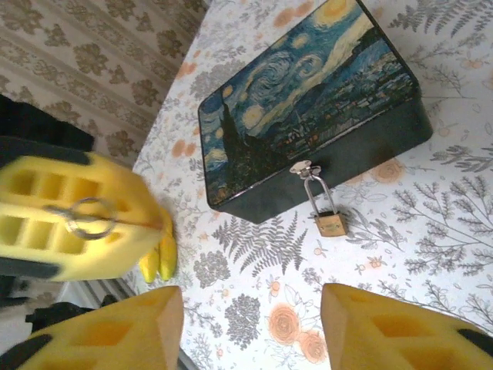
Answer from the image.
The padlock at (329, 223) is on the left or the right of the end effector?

right

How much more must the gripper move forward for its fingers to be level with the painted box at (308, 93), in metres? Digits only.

0.254

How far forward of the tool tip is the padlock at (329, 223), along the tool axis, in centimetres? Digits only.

20.3

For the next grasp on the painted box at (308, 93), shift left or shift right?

right

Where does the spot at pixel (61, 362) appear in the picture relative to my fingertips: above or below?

below

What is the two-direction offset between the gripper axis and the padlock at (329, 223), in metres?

right by 0.086, down by 0.101

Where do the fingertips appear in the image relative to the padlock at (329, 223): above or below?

below

